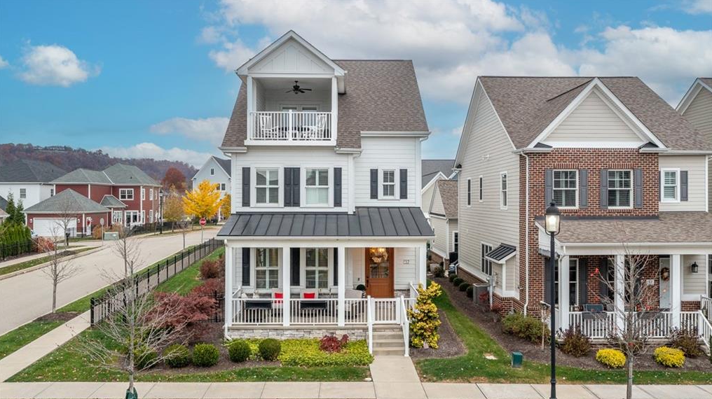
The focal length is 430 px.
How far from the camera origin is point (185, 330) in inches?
514

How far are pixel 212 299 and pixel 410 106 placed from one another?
1095cm

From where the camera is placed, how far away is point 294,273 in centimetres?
1642

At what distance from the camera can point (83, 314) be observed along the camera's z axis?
17190 mm

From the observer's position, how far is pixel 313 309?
48.2 feet

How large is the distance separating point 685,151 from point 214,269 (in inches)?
886

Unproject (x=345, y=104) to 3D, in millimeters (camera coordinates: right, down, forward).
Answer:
(-443, -4116, 18809)

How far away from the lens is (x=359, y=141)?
16779 millimetres

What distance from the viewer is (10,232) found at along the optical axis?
31.4 meters

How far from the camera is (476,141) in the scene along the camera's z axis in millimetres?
21467

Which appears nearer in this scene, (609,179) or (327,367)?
(327,367)

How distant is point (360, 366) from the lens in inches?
477

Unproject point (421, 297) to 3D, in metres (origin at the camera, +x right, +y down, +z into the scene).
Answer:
(2.07, 3.09, 13.72)

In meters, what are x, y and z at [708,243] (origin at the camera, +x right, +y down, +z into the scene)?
(11.35, 1.41, 14.00)

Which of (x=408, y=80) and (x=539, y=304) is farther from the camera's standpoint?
(x=408, y=80)

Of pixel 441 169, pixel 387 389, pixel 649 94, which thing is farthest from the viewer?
pixel 441 169

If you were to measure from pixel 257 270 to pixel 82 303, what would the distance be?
8.80 m

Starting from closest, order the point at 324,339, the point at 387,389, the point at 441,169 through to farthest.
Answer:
the point at 387,389
the point at 324,339
the point at 441,169

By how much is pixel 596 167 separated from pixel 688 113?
998cm

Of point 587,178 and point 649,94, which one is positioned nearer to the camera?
point 587,178

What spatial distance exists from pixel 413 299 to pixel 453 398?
476 centimetres

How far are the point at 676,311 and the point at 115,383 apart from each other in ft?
54.8

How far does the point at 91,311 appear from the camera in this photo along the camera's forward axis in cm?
1517
